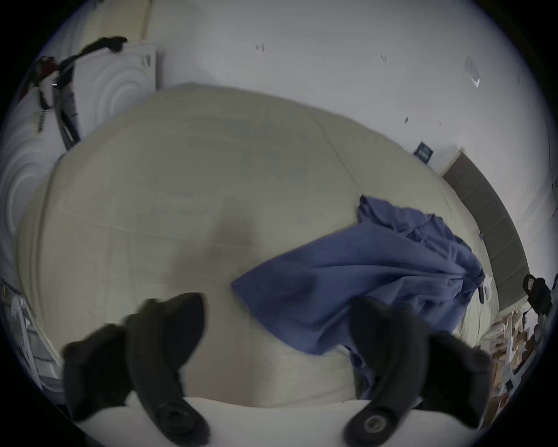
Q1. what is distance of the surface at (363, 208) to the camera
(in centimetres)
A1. 26.9 cm, roughly.

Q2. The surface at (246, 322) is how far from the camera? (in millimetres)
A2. It's roughly 141 mm from the lens.

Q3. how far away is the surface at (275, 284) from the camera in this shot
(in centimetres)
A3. Looks like 16.4 cm.

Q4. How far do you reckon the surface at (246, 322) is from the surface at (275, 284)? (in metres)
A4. Somewhere around 0.049 m.

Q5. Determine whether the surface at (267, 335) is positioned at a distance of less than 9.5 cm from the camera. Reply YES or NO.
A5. NO.

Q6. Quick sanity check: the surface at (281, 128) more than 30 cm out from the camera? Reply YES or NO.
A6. YES.

